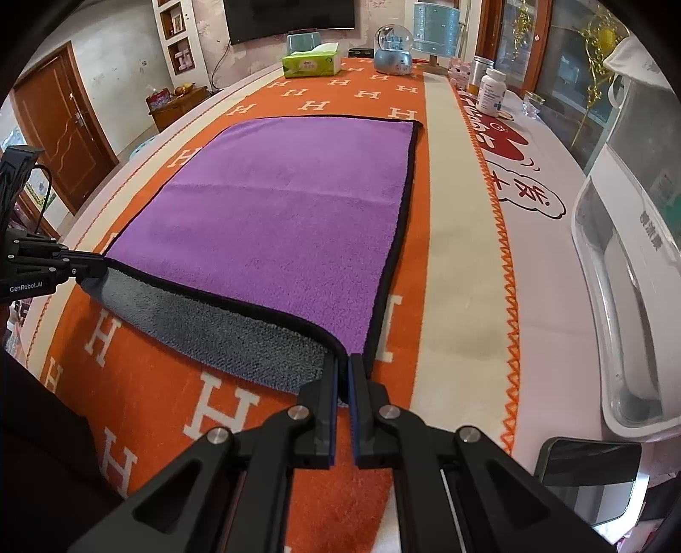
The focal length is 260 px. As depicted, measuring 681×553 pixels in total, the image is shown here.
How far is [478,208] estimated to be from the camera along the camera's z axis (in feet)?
0.70

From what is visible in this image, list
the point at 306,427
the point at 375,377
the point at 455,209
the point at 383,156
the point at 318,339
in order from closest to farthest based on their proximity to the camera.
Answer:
the point at 306,427
the point at 318,339
the point at 375,377
the point at 455,209
the point at 383,156

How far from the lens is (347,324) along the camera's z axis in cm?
15.7

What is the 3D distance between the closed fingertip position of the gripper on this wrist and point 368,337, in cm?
2.9

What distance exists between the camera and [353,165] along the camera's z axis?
0.24m

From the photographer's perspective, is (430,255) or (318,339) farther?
(430,255)

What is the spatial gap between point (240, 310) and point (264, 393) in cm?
5.1

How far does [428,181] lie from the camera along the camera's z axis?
0.23m

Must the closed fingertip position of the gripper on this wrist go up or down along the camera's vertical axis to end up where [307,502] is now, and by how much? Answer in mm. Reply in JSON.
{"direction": "down", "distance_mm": 79}

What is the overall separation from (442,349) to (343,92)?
0.49 meters

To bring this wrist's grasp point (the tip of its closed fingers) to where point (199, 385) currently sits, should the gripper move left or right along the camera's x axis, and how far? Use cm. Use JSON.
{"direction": "left", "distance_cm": 9.3}

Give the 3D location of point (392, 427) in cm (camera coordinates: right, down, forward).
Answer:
(1.4, 3.8, 6.5)

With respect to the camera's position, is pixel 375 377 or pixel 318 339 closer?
pixel 318 339

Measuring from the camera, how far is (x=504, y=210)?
21.8cm

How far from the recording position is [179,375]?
5.73 inches

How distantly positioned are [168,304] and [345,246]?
13.3cm

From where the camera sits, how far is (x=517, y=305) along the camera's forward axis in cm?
16.4

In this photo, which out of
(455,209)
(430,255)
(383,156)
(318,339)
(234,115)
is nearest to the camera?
(318,339)

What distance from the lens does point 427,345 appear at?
0.15m

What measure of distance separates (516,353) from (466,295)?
0.183ft

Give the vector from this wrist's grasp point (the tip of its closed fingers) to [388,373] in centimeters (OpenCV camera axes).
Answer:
(2.6, 1.1, 1.7)

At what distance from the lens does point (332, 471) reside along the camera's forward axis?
0.12m

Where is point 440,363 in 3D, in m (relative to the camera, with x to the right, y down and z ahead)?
(0.060, 0.043, 0.147)

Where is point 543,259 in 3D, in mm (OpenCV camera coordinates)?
(186, -30, 187)

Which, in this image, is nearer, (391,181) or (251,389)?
(251,389)

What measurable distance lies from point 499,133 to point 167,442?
56.9 cm

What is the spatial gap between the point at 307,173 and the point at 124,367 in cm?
24.3
